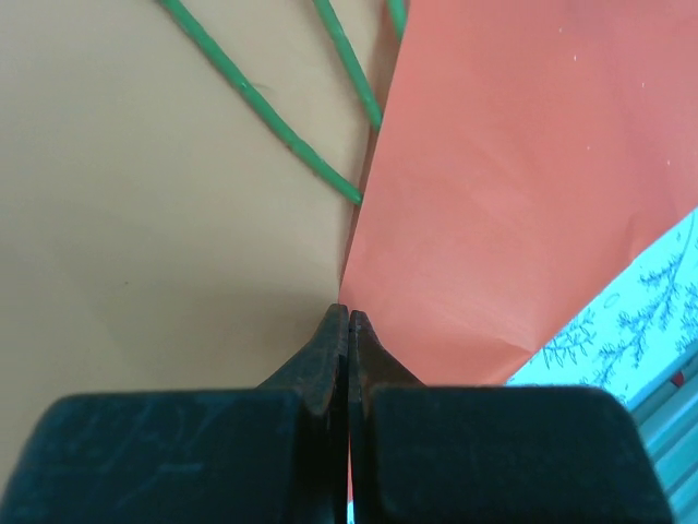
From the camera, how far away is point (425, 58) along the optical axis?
15.5 cm

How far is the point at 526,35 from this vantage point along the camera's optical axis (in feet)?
0.543

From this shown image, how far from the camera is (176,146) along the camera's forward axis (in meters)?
0.132

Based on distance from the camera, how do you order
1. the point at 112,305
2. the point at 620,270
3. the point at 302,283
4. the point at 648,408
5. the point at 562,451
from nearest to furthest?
the point at 562,451 < the point at 112,305 < the point at 302,283 < the point at 620,270 < the point at 648,408

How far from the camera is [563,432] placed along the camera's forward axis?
0.031 meters

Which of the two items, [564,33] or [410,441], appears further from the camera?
[564,33]

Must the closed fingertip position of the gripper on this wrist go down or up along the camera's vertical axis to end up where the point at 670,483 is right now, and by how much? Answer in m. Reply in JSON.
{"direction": "down", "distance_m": 0.111}

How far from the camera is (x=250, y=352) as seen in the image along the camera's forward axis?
148 millimetres

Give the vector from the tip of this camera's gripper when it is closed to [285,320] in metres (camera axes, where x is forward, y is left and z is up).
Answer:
(0.002, 0.022, -0.002)

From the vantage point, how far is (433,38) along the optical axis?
0.155 meters

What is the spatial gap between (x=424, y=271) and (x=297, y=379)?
9.1 centimetres

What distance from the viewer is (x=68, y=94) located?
0.121 m

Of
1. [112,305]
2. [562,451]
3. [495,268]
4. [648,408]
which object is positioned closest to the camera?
[562,451]

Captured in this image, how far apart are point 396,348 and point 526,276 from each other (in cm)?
6.6

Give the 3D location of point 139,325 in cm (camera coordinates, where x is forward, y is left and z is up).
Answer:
(13.4, 6.5, -2.0)

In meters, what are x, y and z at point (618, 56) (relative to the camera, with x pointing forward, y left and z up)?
(0.182, -0.118, 0.089)

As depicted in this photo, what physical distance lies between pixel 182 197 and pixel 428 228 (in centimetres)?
8.8

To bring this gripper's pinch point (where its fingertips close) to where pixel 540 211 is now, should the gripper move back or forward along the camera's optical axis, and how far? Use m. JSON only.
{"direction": "forward", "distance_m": 0.031}

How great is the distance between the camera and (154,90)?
0.128m

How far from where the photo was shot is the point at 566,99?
17.6cm

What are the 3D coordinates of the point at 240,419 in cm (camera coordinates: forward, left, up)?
(3.2, 0.8, -1.2)

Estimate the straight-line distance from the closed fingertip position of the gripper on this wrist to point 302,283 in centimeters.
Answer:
2.0

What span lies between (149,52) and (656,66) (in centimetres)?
21.0

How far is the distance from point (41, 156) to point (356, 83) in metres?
0.099

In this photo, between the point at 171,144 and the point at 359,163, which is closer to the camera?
the point at 171,144
